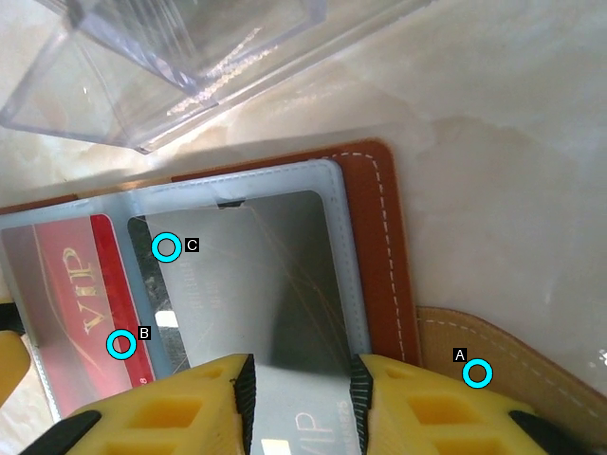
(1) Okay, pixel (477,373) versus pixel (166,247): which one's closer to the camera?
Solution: That's pixel (477,373).
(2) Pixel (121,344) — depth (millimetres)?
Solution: 131 millimetres or so.
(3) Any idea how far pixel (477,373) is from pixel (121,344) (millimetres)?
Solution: About 114 millimetres apart.
